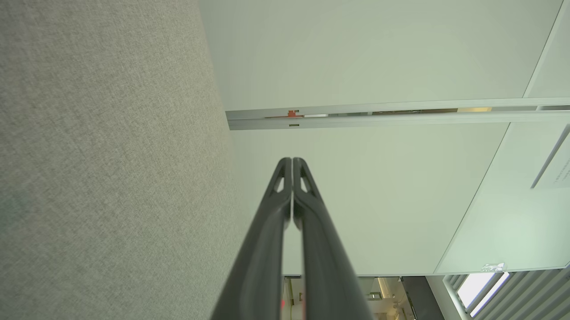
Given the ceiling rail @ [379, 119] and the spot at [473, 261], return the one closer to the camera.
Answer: The ceiling rail @ [379, 119]
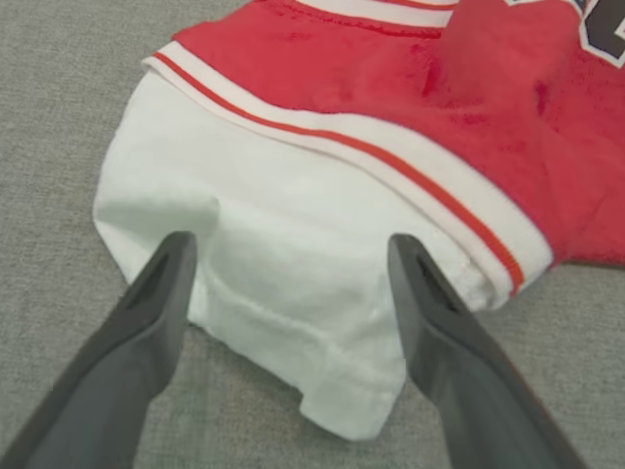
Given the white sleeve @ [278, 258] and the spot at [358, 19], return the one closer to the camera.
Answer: The white sleeve @ [278, 258]
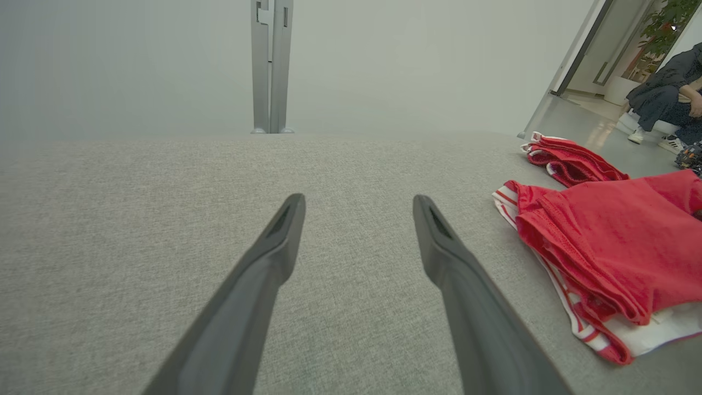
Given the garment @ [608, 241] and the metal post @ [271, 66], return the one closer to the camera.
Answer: The garment
